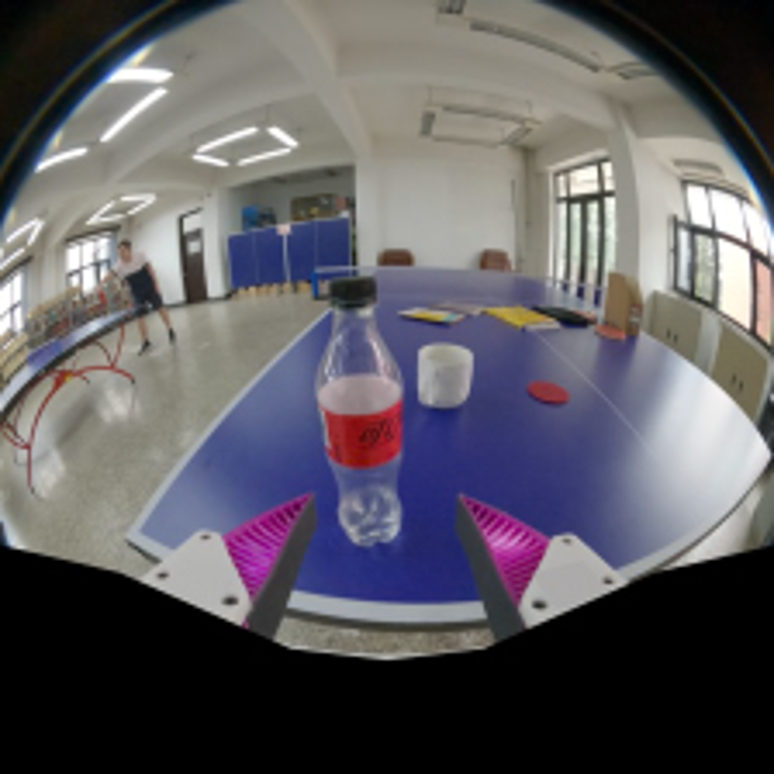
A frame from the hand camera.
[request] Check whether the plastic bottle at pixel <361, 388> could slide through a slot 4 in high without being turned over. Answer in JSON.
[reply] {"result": false}
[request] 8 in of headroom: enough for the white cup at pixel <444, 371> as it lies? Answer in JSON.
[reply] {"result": true}
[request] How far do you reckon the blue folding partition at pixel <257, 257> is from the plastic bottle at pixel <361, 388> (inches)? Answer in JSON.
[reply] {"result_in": 287.9}
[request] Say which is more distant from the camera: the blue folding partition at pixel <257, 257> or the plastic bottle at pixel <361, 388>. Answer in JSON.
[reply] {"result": "blue folding partition"}
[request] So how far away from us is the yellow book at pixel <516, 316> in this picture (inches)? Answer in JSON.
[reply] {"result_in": 42.8}
